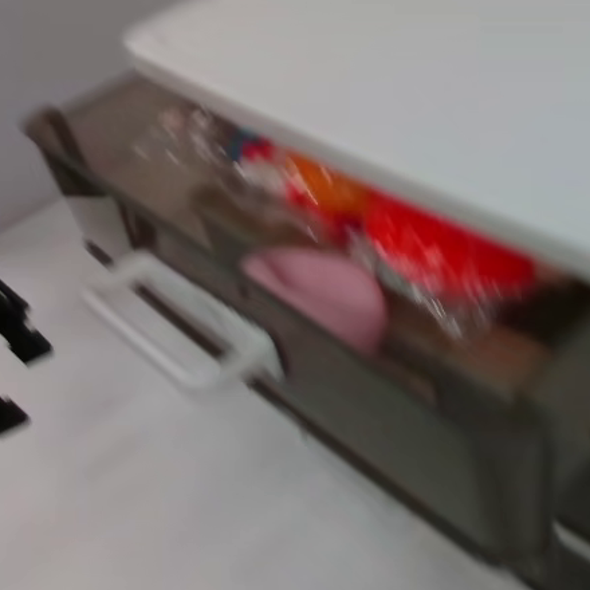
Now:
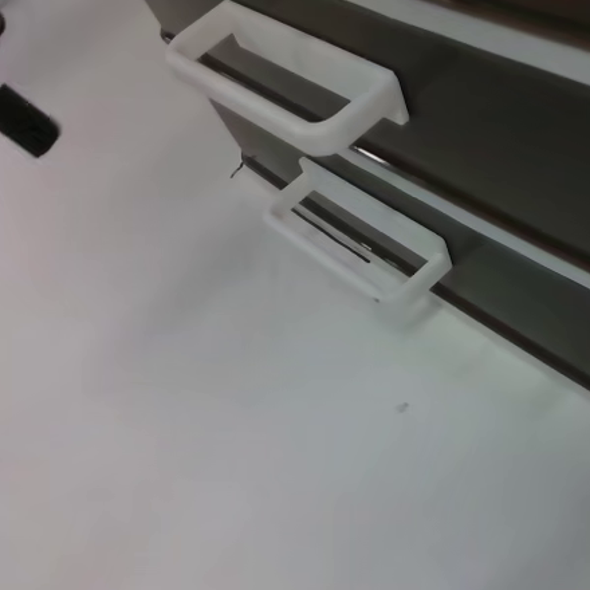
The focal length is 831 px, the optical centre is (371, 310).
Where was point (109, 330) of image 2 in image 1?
[140, 521]
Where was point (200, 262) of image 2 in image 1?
[220, 469]
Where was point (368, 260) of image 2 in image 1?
[362, 484]
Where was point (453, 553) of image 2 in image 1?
out of view
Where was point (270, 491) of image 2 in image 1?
out of view
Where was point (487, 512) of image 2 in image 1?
out of view
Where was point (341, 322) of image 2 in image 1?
[338, 532]
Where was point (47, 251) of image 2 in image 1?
[85, 445]
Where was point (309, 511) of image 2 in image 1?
out of view
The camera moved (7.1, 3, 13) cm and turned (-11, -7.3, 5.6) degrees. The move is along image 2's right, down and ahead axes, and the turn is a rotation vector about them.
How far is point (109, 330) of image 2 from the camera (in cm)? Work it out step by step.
Same point in image 1: (140, 521)
Lens distortion: small
Without the rotation = (140, 521) rotated by (11, 7.3, -5.6) degrees = (269, 369)
Parallax in x = 269 - 109 = 160 px
Pixels from centre = 269 - 371 = -102 px
Depth = (focal length * move right - pixels from centre * move ahead) / parallax = (831 * 7.1 - (-102) * 13) / 160 = (5900.1 - (-1326)) / 160 = 7226.1 / 160 = 45.2 cm
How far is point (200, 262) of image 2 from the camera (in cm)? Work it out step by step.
Same point in image 1: (220, 469)
Lens distortion: small
Without the rotation = (220, 469) rotated by (11, 7.3, -5.6) degrees = (337, 315)
Parallax in x = 337 - 200 = 137 px
Pixels from centre = 337 - 371 = -34 px
Depth = (focal length * move right - pixels from centre * move ahead) / parallax = (831 * 7.1 - (-34) * 13) / 137 = (5900.1 - (-442)) / 137 = 6342.1 / 137 = 46.3 cm
